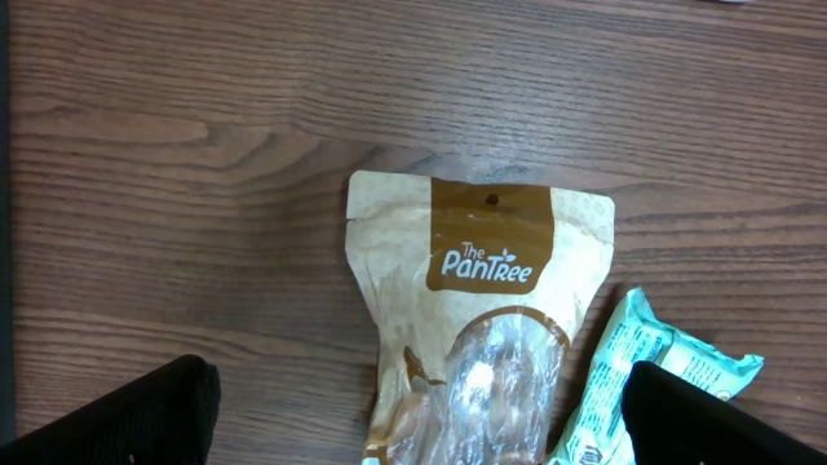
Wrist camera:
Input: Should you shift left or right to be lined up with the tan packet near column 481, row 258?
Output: Right.
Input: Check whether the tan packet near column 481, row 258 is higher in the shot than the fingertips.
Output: Yes.
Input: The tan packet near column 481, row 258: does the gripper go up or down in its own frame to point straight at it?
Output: Down.
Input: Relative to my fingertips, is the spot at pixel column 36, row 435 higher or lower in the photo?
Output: Lower.
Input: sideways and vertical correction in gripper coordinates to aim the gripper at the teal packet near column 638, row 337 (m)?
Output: 0.125 m to the right; 0.082 m down.
